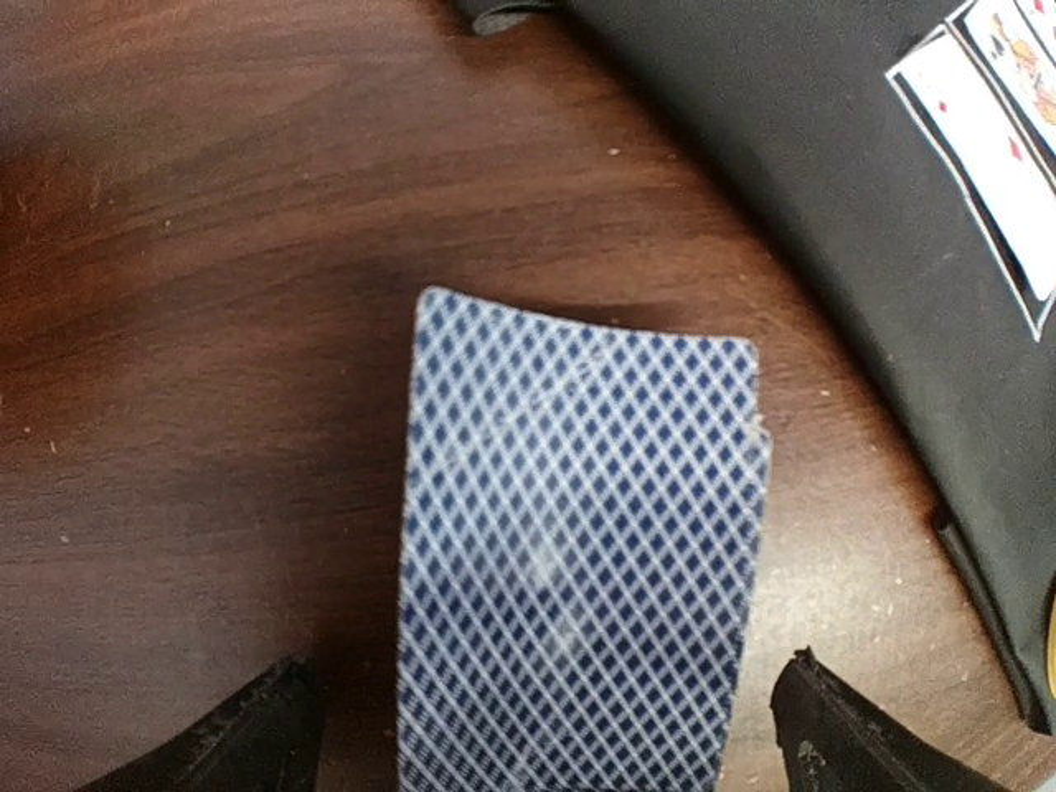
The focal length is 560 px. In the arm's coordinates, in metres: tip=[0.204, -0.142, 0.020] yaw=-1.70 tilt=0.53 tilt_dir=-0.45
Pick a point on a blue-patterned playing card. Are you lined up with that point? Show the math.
Blue-patterned playing card: at (588, 461)
Where the gripper would land: (548, 695)
Error right in the picture ≈ 0.004 m
Error up in the picture ≈ 0.045 m
Picture right, in the arm's axes = (cos(yaw), sin(yaw)) = (cos(-1.70), sin(-1.70)) = (-0.129, -0.992)
Picture up, in the arm's axes = (-sin(yaw), cos(yaw)) = (0.992, -0.129)
Move = error right × picture right + error up × picture up = 0.004 × (-0.129, -0.992) + 0.045 × (0.992, -0.129) = (0.044, -0.010) m
Target = tip + move = (0.204, -0.142) + (0.044, -0.010) = (0.248, -0.152) m
Length of the move = √(0.044² + (-0.010)²) = 0.045 m
Lined up (within 0.02 m)? 0.045 ≥ 0.02, so no
